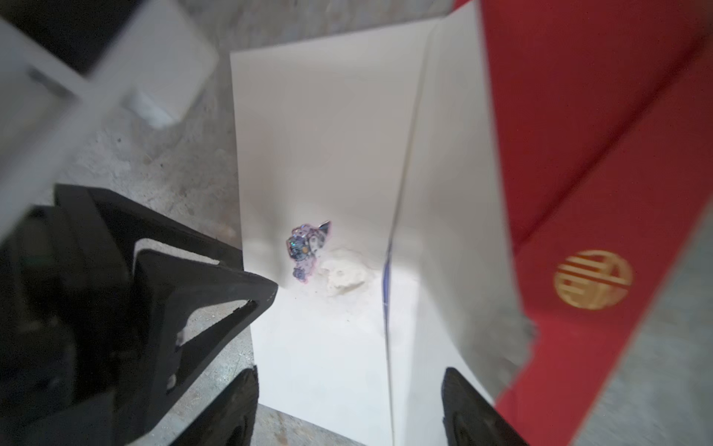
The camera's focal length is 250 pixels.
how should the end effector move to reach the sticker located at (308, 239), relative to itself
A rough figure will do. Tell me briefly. 2 cm to the left, 2 cm up and 7 cm forward to get there.
